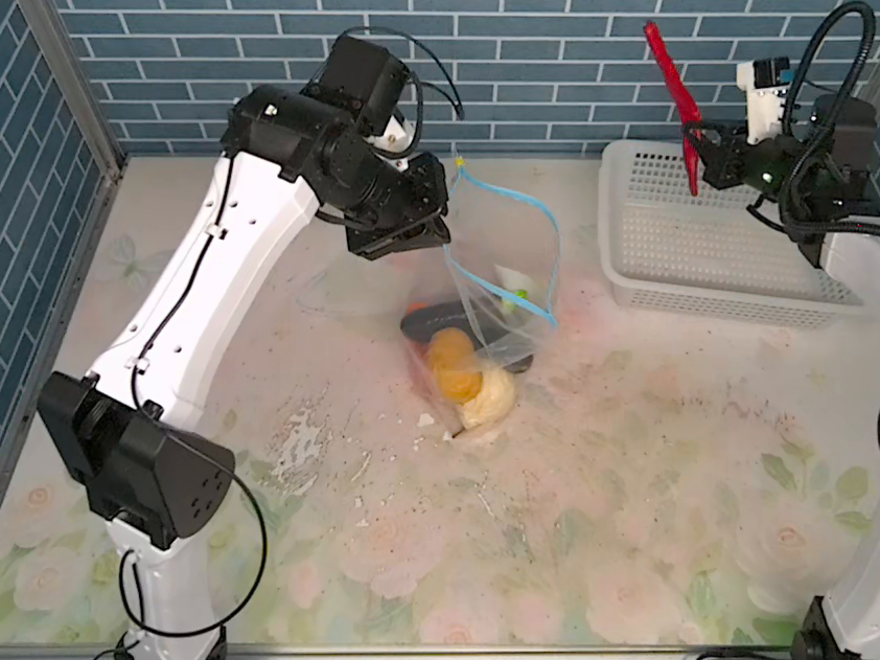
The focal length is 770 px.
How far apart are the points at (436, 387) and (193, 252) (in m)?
0.432
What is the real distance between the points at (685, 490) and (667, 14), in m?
0.626
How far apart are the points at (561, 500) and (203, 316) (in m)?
0.562
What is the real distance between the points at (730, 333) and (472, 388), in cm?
38.4
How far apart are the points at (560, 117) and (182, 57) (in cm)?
57.8
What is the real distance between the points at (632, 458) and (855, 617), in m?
0.307
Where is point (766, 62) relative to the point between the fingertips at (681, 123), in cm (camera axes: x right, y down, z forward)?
5.4, -5.0, -12.0
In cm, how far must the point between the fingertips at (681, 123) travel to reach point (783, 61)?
14.6
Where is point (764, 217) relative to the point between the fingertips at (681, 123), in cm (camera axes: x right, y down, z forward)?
5.7, 11.5, -10.7
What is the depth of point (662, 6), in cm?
106.3
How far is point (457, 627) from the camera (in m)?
0.805
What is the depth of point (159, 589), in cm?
56.4
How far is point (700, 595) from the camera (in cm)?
82.5
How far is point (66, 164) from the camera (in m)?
1.156
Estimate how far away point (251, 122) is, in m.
0.535
